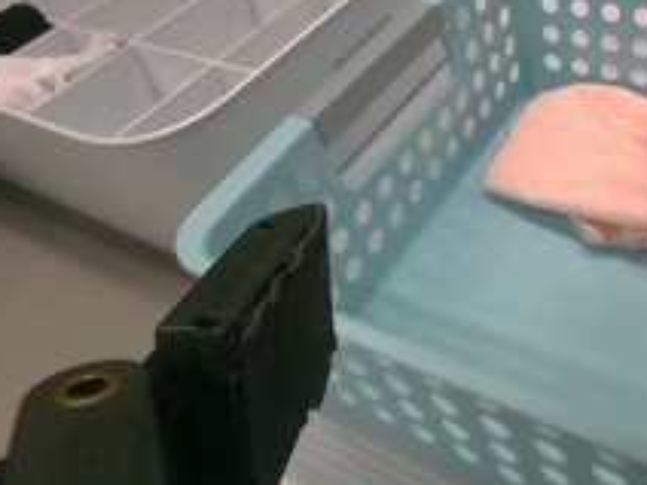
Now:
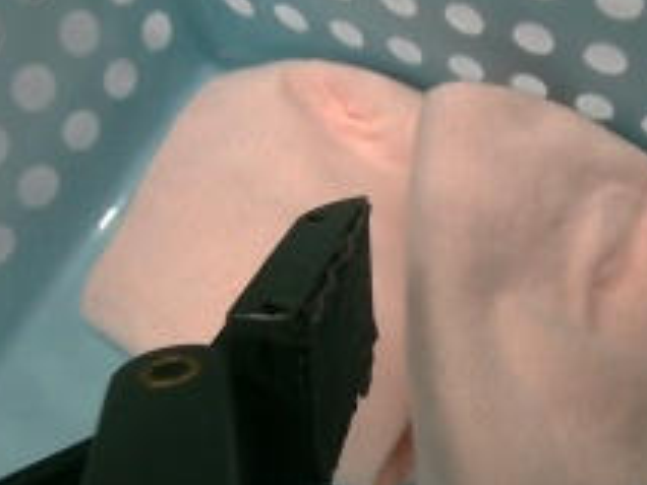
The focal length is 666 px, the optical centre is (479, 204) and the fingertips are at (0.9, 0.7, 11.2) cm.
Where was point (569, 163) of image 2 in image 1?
out of view
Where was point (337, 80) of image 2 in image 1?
[604, 92]
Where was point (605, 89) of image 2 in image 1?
out of view
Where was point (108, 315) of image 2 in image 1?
[499, 181]
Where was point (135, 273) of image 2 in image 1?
[512, 163]
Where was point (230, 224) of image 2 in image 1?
[561, 142]
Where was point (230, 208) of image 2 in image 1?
[560, 136]
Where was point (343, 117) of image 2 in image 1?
[608, 108]
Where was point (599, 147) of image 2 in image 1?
out of view
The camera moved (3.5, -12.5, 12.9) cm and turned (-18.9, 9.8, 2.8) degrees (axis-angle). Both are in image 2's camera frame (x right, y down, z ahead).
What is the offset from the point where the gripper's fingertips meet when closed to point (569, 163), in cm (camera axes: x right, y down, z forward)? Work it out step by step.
Match in image 1: out of view, so can't triangulate
Depth ≈ 12.9 cm
Right of the camera = (x - centre x) × depth / focal length = (569 - 479) × 12.9 / 666 = 1.7 cm
Down from the camera = (y - centre y) × depth / focal length = (163 - 204) × 12.9 / 666 = -0.8 cm
Offset = (right, down, depth) - fingertips = (1.7, -0.8, 12.9) - (0.9, 0.7, 11.2) = (0.8, -1.5, 1.7) cm
Between the fingers? no
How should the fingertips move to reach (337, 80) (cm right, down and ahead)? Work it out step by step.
Match in image 1: (604, 92)
Lens distortion: small
With the camera's turn undone = (604, 92) rotated by (18.9, -9.8, -2.8) degrees = (484, -157)
Disparity in y = -157 - 80 = -237 px
Pixels from centre = -157 - 204 = -361 px
Depth = (focal length × move down - pixels from centre × move ahead) / disparity = (666 × (-12.5) - (-361) × 12.9) / (-237) = (-8325 - (-4656.9)) / (-237) = -3668.1 / (-237) = 15.5 cm
Right of the camera = (x - centre x) × depth / focal length = (337 - 479) × 15.5 / 666 = -3.3 cm
Down from the camera = (y - centre y) × depth / focal length = (80 - 204) × 15.5 / 666 = -2.9 cm
Offset = (right, down, depth) - fingertips = (-3.3, -2.9, 15.5) - (0.9, 0.7, 11.2) = (-4.2, -3.6, 4.3) cm
Between the fingers? no
